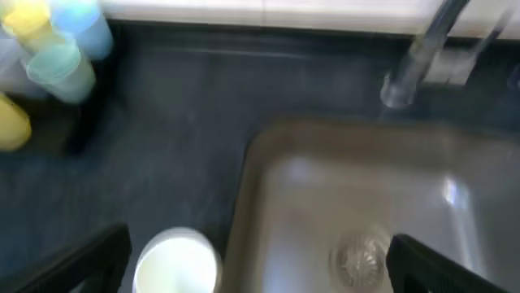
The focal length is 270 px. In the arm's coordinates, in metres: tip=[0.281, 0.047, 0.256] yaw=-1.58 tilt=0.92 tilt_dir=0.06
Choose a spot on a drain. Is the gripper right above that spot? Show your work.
Drain: at (362, 256)
Going straight down, the gripper lands at: (275, 262)
Offset right in the image ≈ 0.110 m
Offset up in the image ≈ 0.009 m
Image right, in the arm's axes = (cos(yaw), sin(yaw)) = (cos(-1.58), sin(-1.58)) = (-0.009, -1.000)
Image up, in the arm's axes = (-sin(yaw), cos(yaw)) = (1.000, -0.009)
Move = offset right × image right + offset up × image up = 0.110 × (-0.009, -1.000) + 0.009 × (1.000, -0.009) = (0.008, -0.110) m
New position = tip + move = (0.281, 0.047) + (0.008, -0.110) = (0.289, -0.063) m
Distance to move = √(0.008² + (-0.110)²) = 0.110 m
Lined up (within 0.02 m)? 0.110 ≥ 0.02, so no
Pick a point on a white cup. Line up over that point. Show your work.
White cup: at (176, 262)
Going straight down, the gripper lands at: (275, 262)
Offset right in the image ≈ -0.091 m
Offset up in the image ≈ -0.005 m
Image right, in the arm's axes = (cos(yaw), sin(yaw)) = (cos(-1.58), sin(-1.58)) = (-0.009, -1.000)
Image up, in the arm's axes = (-sin(yaw), cos(yaw)) = (1.000, -0.009)
Move = offset right × image right + offset up × image up = -0.091 × (-0.009, -1.000) + (-0.005) × (1.000, -0.009) = (-0.004, 0.091) m
New position = tip + move = (0.281, 0.047) + (-0.004, 0.091) = (0.277, 0.138) m
Distance to move = √((-0.004)² + 0.091²) = 0.091 m
Lined up before the move (within 0.02 m)? 0.091 ≥ 0.02, so no
